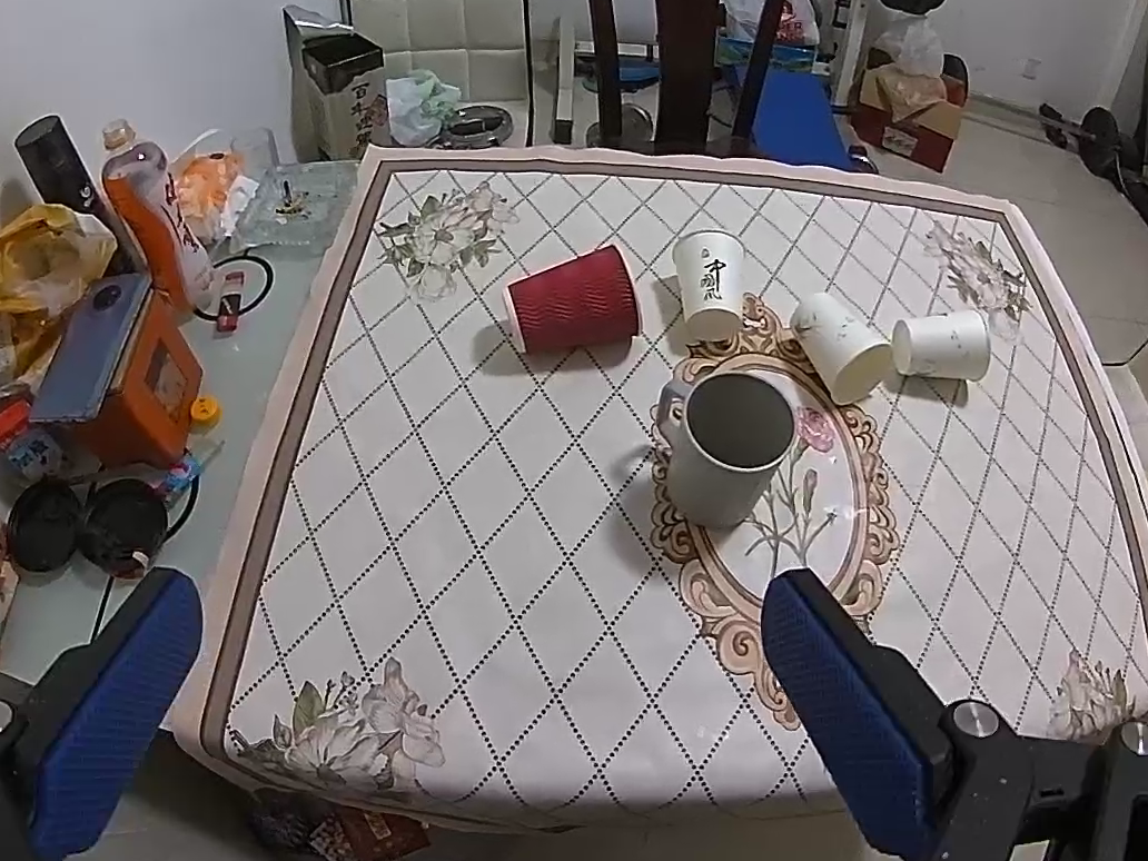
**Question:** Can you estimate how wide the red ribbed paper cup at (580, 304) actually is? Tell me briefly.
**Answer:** About 7.2 cm across.

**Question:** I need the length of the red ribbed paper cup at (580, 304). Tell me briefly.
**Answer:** 10.9 cm or so.

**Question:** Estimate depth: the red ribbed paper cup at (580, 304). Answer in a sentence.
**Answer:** Its depth is about 57.0 cm.

